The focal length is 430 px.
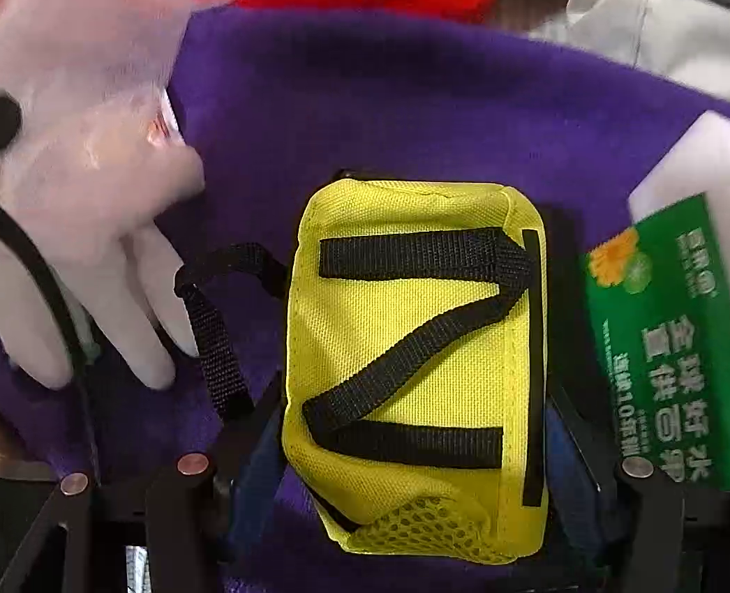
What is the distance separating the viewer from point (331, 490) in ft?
0.314

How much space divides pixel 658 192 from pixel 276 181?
14.7 cm

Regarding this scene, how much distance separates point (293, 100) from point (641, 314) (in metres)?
0.172

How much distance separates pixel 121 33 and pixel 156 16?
0.013 m

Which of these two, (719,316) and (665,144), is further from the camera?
(665,144)

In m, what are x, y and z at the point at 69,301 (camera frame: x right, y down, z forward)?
(-0.122, 0.004, 0.146)

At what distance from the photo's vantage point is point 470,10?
165mm

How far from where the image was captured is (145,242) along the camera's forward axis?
0.140 m

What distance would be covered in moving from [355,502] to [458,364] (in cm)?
4.2

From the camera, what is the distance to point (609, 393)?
0.115m

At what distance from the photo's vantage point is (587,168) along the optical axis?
0.145 metres

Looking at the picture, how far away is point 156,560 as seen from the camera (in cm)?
5.4

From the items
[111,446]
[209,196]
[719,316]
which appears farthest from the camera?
[209,196]

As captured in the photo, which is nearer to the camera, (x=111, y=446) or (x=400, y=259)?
(x=400, y=259)

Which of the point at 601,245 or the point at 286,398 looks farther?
the point at 601,245

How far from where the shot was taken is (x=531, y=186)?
0.492 ft

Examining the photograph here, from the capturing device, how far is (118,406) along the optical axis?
0.151m

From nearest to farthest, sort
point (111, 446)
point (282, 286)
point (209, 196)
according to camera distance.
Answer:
point (282, 286), point (111, 446), point (209, 196)

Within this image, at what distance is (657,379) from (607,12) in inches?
5.85

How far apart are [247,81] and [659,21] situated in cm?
19.1

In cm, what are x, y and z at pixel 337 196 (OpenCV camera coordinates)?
(-0.8, -2.8, 11.9)

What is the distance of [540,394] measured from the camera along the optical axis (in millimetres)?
99

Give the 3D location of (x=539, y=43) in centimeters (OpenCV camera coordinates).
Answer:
(6.5, -9.8, 13.6)
